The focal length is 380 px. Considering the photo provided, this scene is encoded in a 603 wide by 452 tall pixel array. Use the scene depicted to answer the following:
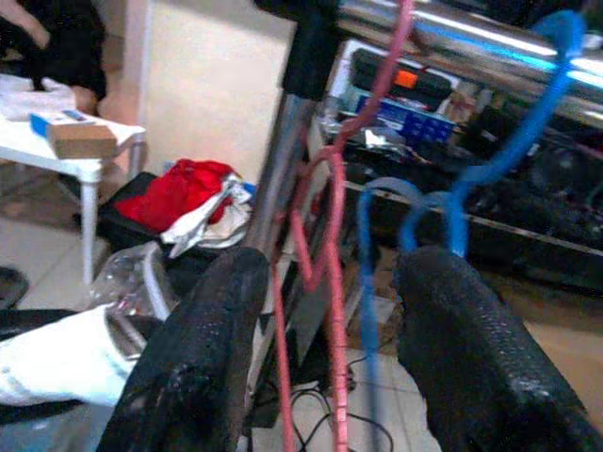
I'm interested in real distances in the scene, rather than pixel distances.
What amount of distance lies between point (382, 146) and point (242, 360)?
2.318 ft

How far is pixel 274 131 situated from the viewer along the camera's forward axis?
0.215 meters

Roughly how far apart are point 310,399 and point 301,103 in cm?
101.9

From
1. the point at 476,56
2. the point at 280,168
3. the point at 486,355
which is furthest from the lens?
the point at 280,168

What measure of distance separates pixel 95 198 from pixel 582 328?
1.306 metres

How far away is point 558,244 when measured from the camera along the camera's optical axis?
68.5 cm

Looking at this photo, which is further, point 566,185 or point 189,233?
point 189,233

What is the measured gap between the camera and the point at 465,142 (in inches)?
40.14

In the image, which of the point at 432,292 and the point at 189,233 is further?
the point at 189,233

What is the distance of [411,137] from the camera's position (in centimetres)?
99.0

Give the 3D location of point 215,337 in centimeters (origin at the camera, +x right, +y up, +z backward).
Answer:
(-1.4, -2.0, -6.4)

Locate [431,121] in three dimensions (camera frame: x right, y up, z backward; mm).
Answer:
(341, 260, -974)

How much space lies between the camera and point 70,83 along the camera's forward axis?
1242mm

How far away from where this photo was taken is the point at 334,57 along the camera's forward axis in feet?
0.624

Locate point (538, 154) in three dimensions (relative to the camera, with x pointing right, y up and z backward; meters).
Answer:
(0.553, 0.155, -0.871)

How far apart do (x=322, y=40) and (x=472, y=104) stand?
120.6 cm

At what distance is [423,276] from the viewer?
0.084 metres

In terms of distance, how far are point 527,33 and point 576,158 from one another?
91.9 centimetres

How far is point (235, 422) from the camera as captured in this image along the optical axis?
70mm

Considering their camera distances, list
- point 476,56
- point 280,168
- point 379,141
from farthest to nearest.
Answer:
point 379,141 > point 280,168 > point 476,56

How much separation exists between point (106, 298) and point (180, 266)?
0.232 metres

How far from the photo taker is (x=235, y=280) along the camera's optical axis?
0.080 metres

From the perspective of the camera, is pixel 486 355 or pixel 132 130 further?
pixel 132 130
